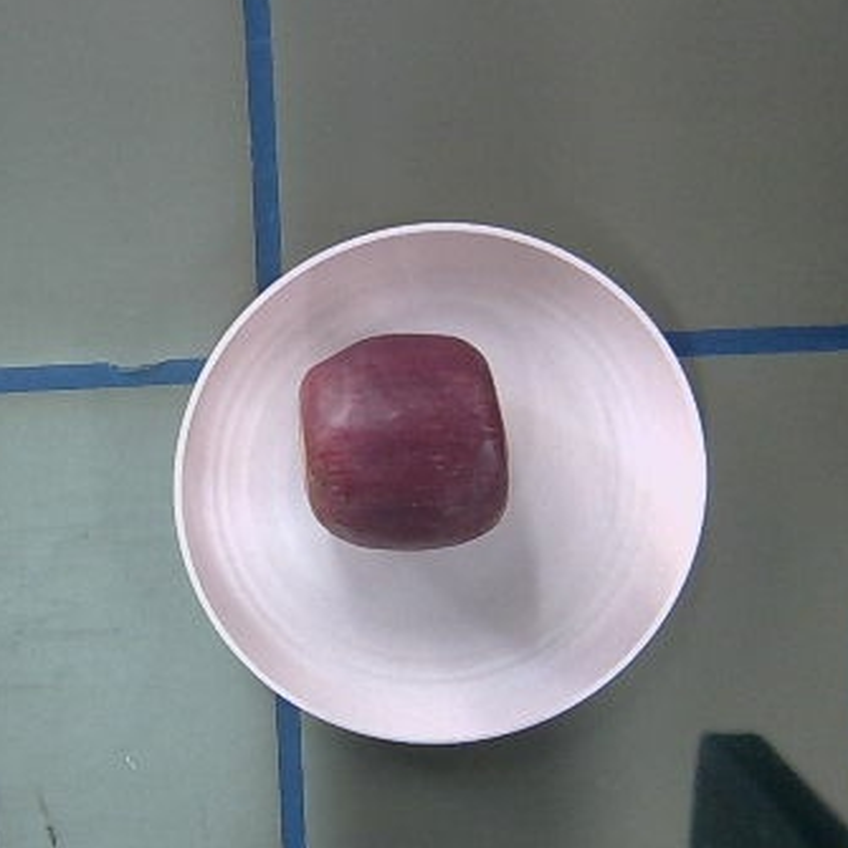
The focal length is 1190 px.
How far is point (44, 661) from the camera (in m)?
0.486
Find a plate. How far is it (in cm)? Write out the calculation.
Pixel: (474, 639)
Opposite edges: (175, 483), (704, 483)
Apparent size = 704 - 175 = 529 px
Real size ≈ 19.6 cm
Distance from the camera = focal length · real size / apparent size = 1190 · 19.6 / 529 = 44.1 cm
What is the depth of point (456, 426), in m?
0.379
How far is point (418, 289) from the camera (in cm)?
44.1
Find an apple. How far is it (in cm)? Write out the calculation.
Pixel: (401, 408)
Opposite edges: (394, 336), (414, 548)
Apparent size = √((414 - 394)² + (548 - 336)²) = 213 px
Real size ≈ 7.2 cm
Distance from the camera = focal length · real size / apparent size = 1190 · 7.2 / 213 = 40.2 cm
